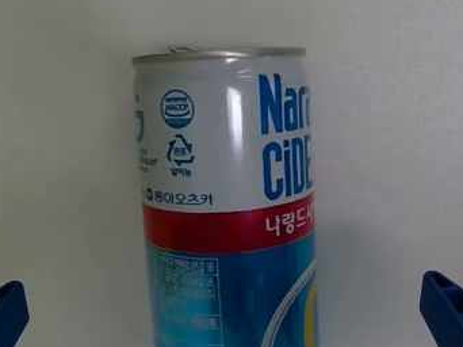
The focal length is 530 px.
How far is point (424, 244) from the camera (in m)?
0.181
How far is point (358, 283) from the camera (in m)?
0.187
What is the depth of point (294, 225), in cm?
14.8
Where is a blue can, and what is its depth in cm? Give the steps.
Location: (232, 274)
Edge pixels: (148, 279), (316, 272)
Size in the image = √((316 - 148)² + (279 - 272)²) = 168 px
True size ≈ 4.9 cm
Distance = focal length × true size / size in the image = 530 × 4.9 / 168 = 15.5 cm
